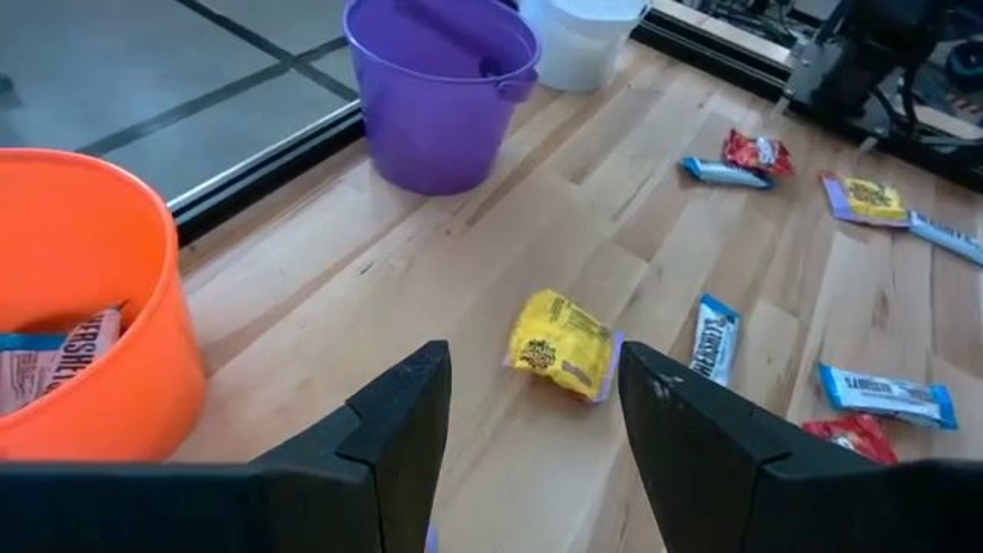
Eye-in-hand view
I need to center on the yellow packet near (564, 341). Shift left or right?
right
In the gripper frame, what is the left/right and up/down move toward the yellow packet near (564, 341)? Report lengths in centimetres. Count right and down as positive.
(3.4, 9.2)
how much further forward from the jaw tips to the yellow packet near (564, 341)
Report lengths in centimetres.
19.4
